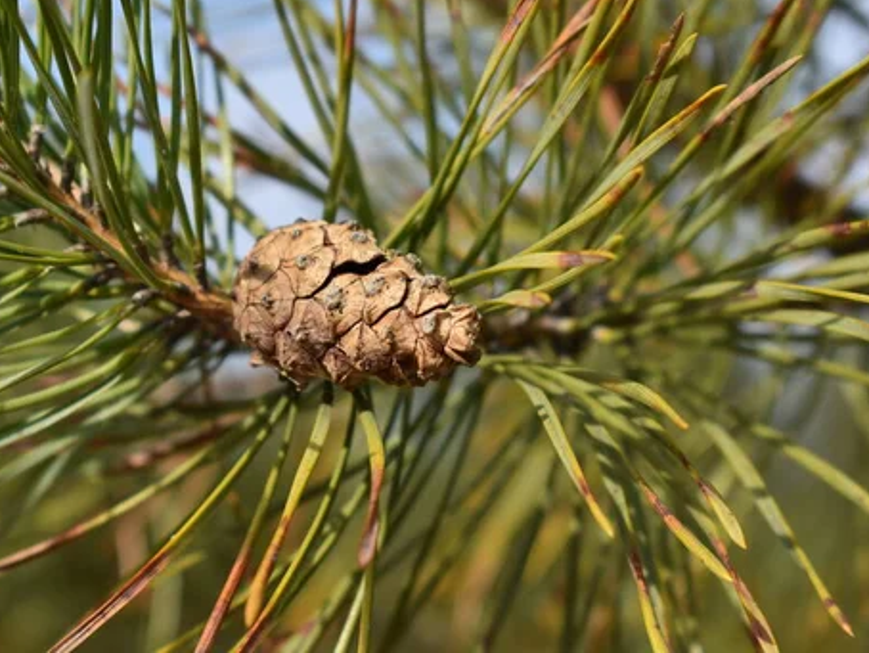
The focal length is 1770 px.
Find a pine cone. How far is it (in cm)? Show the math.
Position in the image: (349, 309)
Edges: (236, 278), (477, 345)
Size in pixels = sqrt((477 - 236)**2 + (345 - 278)**2) = 250 px
True size ~ 3.8 cm
Depth = focal length * true size / size in pixels = 1770 * 3.8 / 250 = 26.9 cm
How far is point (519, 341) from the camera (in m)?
0.331
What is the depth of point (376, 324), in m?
0.265
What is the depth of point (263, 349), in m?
0.277
